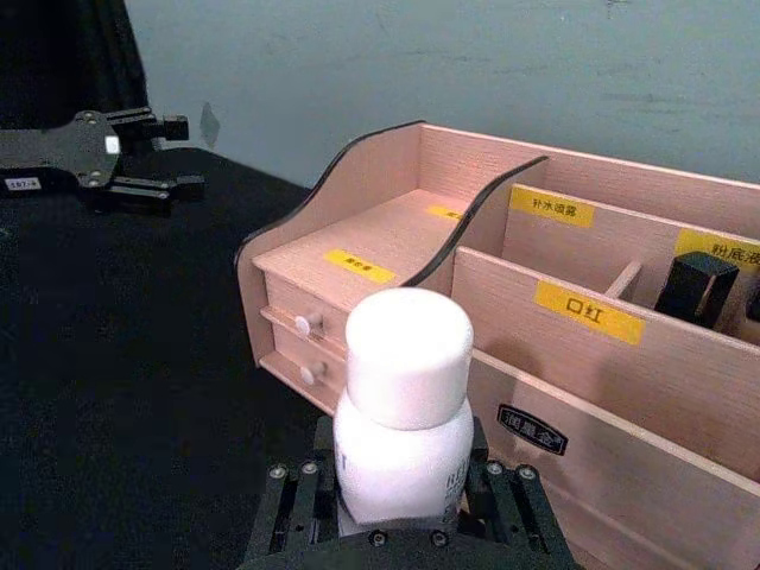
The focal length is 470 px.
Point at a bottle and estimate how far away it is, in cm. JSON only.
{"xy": [401, 424], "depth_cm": 11.7}
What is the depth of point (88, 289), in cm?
42.3
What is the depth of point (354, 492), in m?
0.13
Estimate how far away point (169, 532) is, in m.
0.23
